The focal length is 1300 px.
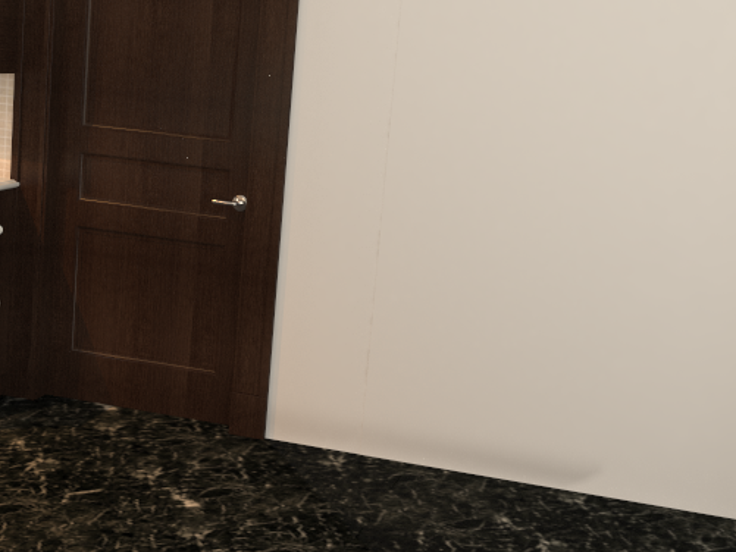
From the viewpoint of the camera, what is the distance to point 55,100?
205 inches

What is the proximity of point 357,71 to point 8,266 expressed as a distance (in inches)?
65.7

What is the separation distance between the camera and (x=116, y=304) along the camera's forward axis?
5329 millimetres

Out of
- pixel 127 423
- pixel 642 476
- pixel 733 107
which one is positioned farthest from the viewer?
pixel 127 423

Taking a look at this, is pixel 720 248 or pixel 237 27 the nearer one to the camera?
pixel 720 248

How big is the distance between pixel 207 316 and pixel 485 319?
115cm

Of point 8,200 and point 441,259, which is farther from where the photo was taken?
point 8,200

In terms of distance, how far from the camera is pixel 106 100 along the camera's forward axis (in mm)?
5195

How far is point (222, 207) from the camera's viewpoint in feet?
16.9

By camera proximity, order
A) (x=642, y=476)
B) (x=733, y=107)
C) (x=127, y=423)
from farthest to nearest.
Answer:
(x=127, y=423)
(x=642, y=476)
(x=733, y=107)

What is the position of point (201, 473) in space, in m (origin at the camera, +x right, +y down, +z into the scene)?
(-0.60, 0.72, 4.70)

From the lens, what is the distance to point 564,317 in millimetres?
4779

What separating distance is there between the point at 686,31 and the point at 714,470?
1576 mm

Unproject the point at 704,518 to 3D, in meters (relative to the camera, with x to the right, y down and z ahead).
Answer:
(1.21, 0.88, 4.71)

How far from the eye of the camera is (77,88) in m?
5.20

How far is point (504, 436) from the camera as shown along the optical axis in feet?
16.1

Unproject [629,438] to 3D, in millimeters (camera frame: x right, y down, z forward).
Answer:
(960, 596, 4791)

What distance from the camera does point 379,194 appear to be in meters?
4.88

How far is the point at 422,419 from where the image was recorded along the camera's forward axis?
4978 mm

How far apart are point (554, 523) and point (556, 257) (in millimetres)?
954

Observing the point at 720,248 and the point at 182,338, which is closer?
the point at 720,248

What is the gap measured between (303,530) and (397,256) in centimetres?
116

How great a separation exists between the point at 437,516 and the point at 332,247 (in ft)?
3.65
